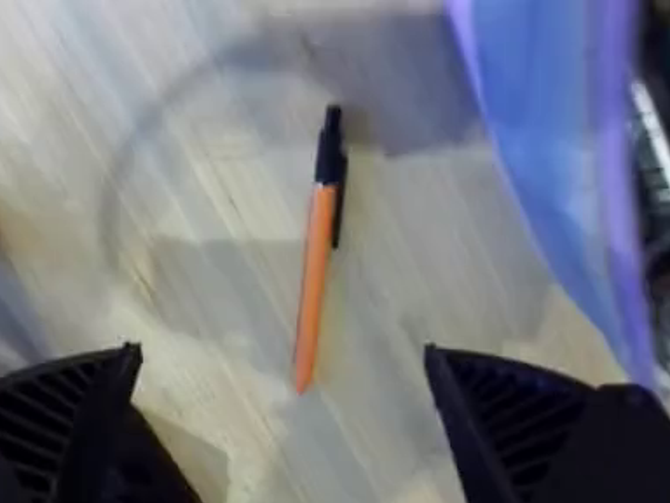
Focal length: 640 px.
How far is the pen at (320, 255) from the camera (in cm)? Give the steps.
Physical size ~ 14.4 cm
Endpoints: (304, 390), (338, 108)
Size in pixels = sqrt((338 - 304)**2 + (390 - 108)**2) = 284 px
Distance from the camera = focal length * physical size / size in pixels = 640 * 14.4 / 284 = 32.5 cm
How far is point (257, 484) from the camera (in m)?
0.377
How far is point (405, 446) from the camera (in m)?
0.353
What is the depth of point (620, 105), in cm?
18.3
